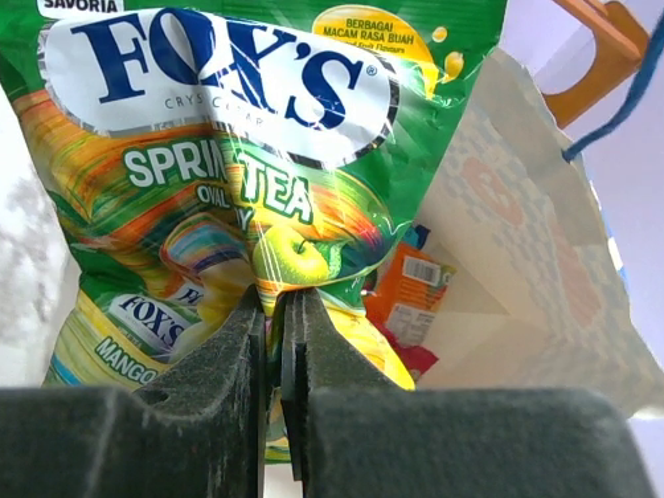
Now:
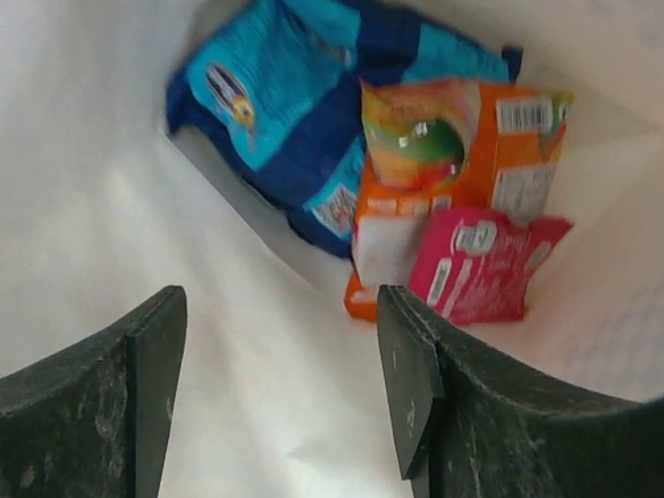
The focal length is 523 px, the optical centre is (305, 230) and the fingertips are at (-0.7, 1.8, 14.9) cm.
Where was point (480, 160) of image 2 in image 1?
[386, 291]
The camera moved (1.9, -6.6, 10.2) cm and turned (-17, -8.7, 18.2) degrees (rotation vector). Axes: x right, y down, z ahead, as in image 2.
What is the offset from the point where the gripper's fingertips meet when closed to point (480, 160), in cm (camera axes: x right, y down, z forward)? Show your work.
Match in image 1: (386, 291)
Lens distortion: small
Corrected for the turn = (386, 291) rotated by (17, 8.7, -18.2) degrees = (462, 93)
Disparity in y = 93 − 160 = -67 px
Pixels from centre = 93 − 230 = -137 px
Depth = (focal length × move down − pixels from centre × move ahead) ÷ disparity = (523 × (-6.6) − (-137) × 10.2) ÷ (-67) = (-3451.8 − (-1397.4)) ÷ (-67) = -2054.4 ÷ (-67) = 30.7 cm
Right of the camera = (x − centre x) × depth ÷ focal length = (480 − 305) × 30.7 ÷ 523 = 10.3 cm
Down from the camera = (y − centre y) × depth ÷ focal length = (160 − 230) × 30.7 ÷ 523 = -4.1 cm
From the fingertips = (right, down, depth) − fingertips = (10.3, -4.1, 30.7) − (-0.7, 1.8, 14.9) = (11.0, -5.9, 15.8) cm
Between the fingers? no
